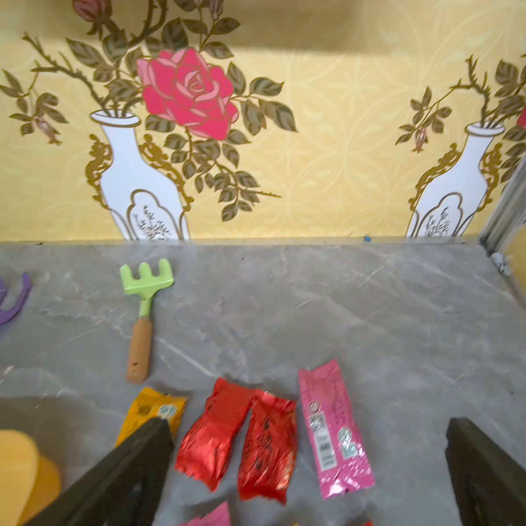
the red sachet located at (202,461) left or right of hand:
left
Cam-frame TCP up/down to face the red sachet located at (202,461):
down
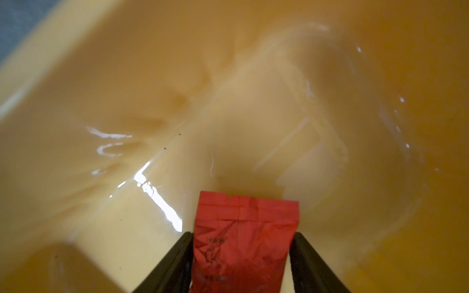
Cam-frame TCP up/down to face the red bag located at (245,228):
up
